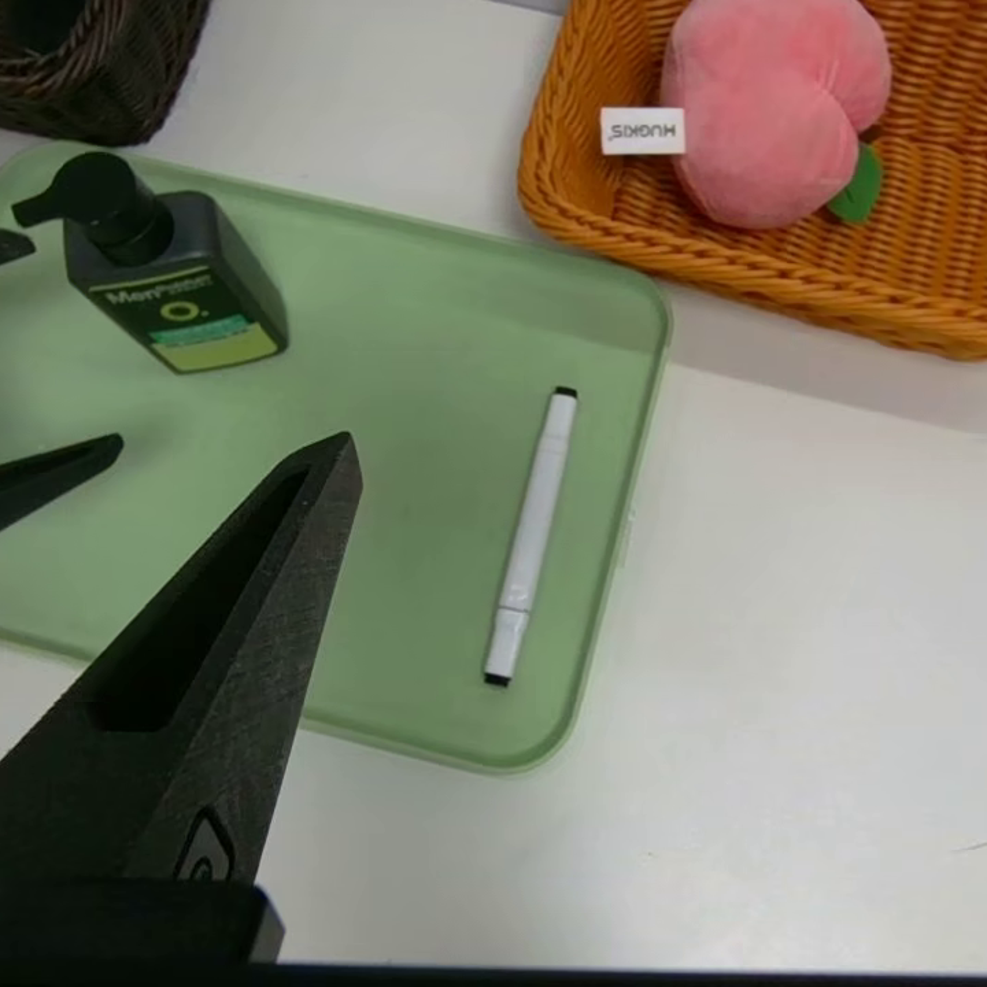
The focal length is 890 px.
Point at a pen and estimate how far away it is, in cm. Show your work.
Position in the image: (559, 416)
Edges: (494, 685), (568, 388)
Apparent size = √((568 - 494)² + (685 - 388)²) = 306 px
Real size ≈ 15.2 cm
Depth = focal length · real size / apparent size = 890 · 15.2 / 306 = 44.2 cm
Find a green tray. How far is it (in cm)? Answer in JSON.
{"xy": [450, 320], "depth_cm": 48.1}
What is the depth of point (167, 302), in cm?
39.6
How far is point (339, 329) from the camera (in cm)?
47.8
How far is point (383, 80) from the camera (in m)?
0.526
